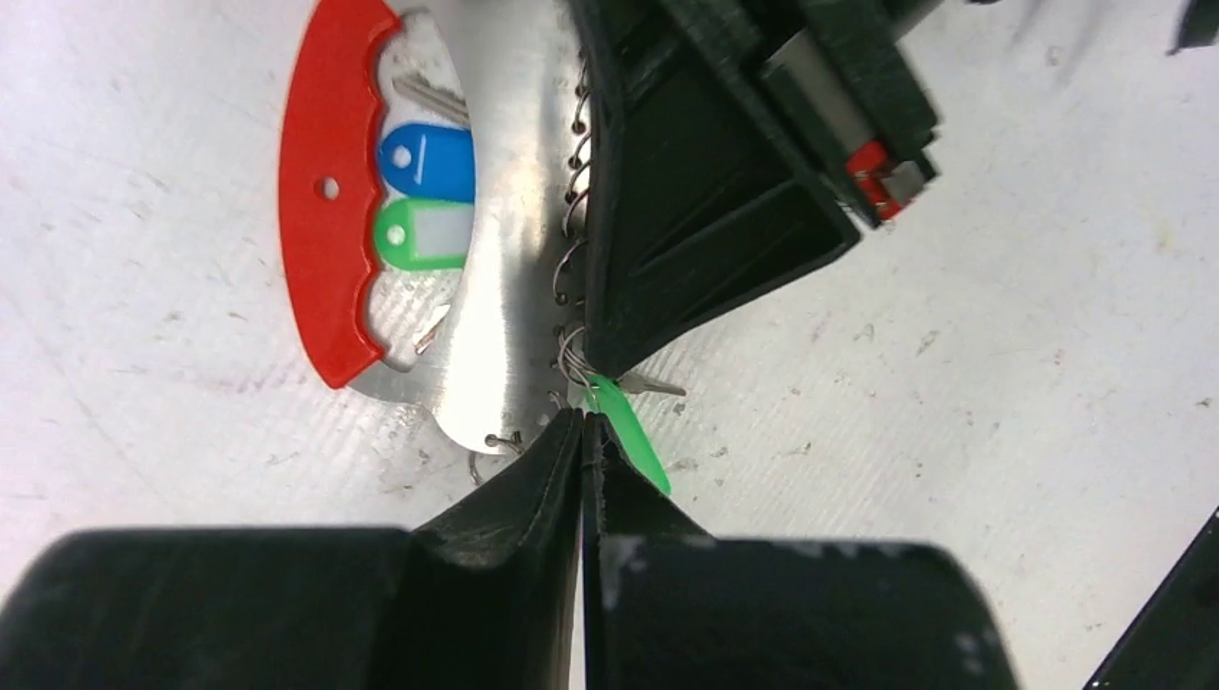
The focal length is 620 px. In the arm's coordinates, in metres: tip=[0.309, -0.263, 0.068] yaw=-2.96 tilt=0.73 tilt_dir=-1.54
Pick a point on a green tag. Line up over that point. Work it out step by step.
Green tag: at (603, 394)
Going straight down, the gripper lands at: (569, 379)
Error right in the picture ≈ 0.011 m
Error up in the picture ≈ -0.003 m
Picture right, in the arm's axes = (cos(yaw), sin(yaw)) = (cos(-2.96), sin(-2.96)) = (-0.984, -0.181)
Picture up, in the arm's axes = (-sin(yaw), cos(yaw)) = (0.181, -0.984)
Move = error right · picture right + error up · picture up = 0.011 · (-0.984, -0.181) + (-0.003) · (0.181, -0.984) = (-0.011, 0.001) m
Goal = tip + move = (0.309, -0.263) + (-0.011, 0.001) = (0.298, -0.262) m
Distance to move = √((-0.011)² + 0.001²) = 0.011 m
Lined up before moving (within 0.02 m)? 0.011 < 0.02, so yes
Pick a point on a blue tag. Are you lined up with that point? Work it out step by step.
Blue tag: at (424, 154)
Going straight down, the gripper lands at: (569, 379)
Error right in the picture ≈ -0.042 m
Error up in the picture ≈ 0.069 m
Picture right, in the arm's axes = (cos(yaw), sin(yaw)) = (cos(-2.96), sin(-2.96)) = (-0.984, -0.181)
Picture up, in the arm's axes = (-sin(yaw), cos(yaw)) = (0.181, -0.984)
Move = error right · picture right + error up · picture up = -0.042 · (-0.984, -0.181) + 0.069 · (0.181, -0.984) = (0.054, -0.060) m
Goal = tip + move = (0.309, -0.263) + (0.054, -0.060) = (0.363, -0.323) m
Distance to move = √(0.054² + (-0.060)²) = 0.081 m
Lined up (within 0.02 m)? 0.081 ≥ 0.02, so no
